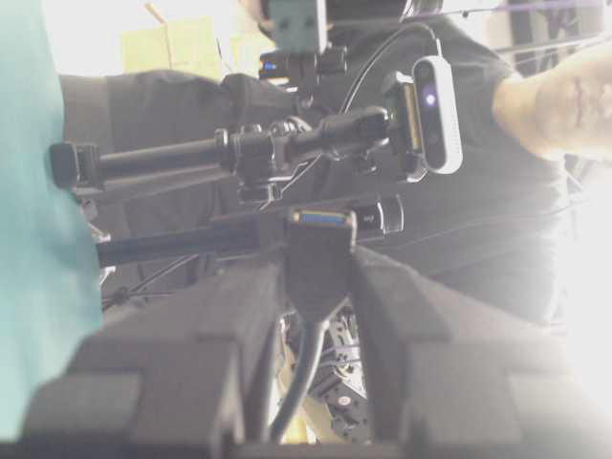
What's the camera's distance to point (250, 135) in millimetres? 522 mm.
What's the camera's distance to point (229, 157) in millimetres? 519 mm.
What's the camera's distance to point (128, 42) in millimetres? 3107 mm.
